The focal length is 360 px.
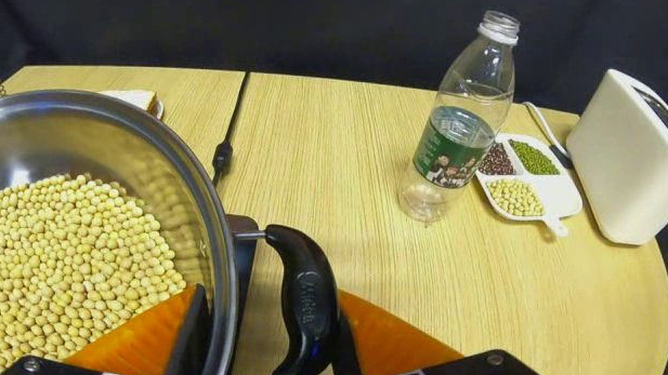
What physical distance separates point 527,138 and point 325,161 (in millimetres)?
321

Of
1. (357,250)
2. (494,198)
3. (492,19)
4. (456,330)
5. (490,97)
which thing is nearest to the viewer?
(492,19)

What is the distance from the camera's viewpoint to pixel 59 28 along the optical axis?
1.427 feet

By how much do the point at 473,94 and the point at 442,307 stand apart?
0.205m

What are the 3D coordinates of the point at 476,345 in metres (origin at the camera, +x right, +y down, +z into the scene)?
(0.135, 0.161, 0.261)

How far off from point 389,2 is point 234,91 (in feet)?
0.992

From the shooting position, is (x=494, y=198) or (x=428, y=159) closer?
(x=428, y=159)

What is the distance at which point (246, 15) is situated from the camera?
19.05 inches

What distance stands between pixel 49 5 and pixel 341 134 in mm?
604

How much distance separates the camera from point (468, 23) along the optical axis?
1.684ft

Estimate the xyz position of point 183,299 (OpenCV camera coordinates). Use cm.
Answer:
(-5.6, 5.3, 12.1)

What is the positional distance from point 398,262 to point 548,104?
60.6 centimetres

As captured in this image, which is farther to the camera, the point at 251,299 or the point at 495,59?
the point at 251,299

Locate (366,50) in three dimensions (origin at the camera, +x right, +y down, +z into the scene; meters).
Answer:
(0.065, -0.264, 0.555)

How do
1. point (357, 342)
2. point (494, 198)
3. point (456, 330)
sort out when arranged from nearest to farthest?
point (357, 342) < point (456, 330) < point (494, 198)

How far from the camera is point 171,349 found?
0.289 feet

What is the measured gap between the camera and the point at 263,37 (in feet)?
1.703

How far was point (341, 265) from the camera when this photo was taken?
12.08 inches

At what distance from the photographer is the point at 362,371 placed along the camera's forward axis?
0.283 ft

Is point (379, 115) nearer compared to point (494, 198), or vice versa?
point (494, 198)

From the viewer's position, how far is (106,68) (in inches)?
18.81

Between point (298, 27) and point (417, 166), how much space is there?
1.175ft

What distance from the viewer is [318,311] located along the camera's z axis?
0.394ft
